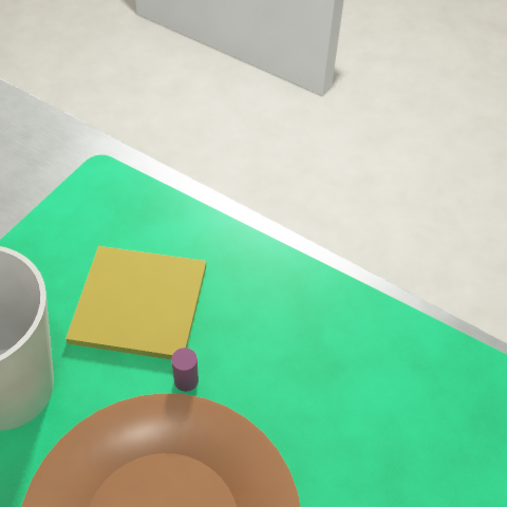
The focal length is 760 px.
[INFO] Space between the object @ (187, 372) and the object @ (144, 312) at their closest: 0.6 cm
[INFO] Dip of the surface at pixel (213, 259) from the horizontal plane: 0 degrees
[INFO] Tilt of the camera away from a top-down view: 38 degrees
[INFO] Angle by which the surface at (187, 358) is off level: 0 degrees
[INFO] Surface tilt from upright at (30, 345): 7 degrees
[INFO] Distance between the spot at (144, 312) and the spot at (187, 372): 6.6 cm
